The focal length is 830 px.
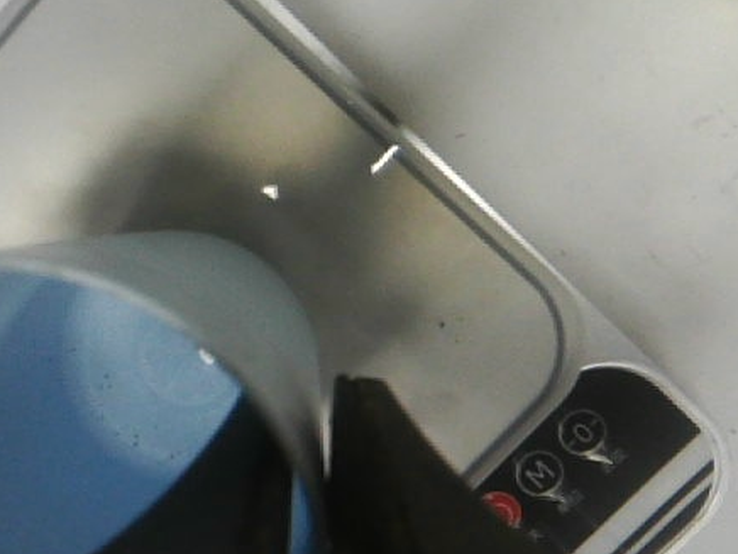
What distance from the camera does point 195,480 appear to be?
9.2 cm

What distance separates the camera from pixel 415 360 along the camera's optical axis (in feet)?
0.60

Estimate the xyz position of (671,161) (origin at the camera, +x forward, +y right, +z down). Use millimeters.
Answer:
(213, 75, -29)

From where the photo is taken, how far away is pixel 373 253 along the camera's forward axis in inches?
6.98

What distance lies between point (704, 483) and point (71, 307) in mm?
157

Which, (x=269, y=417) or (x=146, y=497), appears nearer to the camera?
(x=269, y=417)

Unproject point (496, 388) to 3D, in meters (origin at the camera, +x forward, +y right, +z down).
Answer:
(0.184, 0.028, 0.024)

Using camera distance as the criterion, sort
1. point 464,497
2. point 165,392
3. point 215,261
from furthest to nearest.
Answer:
point 165,392, point 215,261, point 464,497

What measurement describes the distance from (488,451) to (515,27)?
10.2cm

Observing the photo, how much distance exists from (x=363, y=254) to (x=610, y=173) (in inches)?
2.93

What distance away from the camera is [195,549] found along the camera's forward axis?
0.07 meters

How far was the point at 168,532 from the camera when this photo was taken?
7.8 cm

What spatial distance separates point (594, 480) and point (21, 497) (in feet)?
0.42

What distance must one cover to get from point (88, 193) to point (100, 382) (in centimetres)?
4.6

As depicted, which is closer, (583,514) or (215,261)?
(215,261)

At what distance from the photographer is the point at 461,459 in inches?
7.36

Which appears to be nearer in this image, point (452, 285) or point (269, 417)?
point (269, 417)

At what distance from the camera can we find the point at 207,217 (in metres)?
0.17

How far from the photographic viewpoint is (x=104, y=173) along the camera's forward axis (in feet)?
0.56

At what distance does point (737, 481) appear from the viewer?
228 mm

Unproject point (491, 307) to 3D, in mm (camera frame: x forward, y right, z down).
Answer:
(181, 26, 7)

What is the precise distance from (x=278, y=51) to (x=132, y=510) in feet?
0.34

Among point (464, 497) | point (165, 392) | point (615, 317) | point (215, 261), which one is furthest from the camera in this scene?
point (615, 317)
